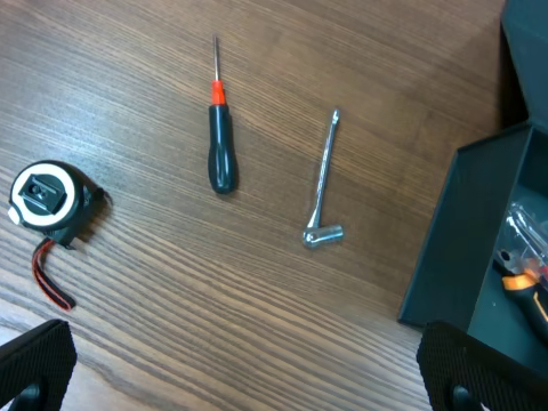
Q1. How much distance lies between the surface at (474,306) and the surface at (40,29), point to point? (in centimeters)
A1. 40.5

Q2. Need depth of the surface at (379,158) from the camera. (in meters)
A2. 0.357

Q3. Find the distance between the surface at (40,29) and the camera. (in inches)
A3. 11.9

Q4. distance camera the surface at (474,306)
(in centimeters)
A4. 26.3

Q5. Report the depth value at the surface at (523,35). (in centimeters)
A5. 39.9

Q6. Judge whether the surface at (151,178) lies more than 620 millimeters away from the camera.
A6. No.

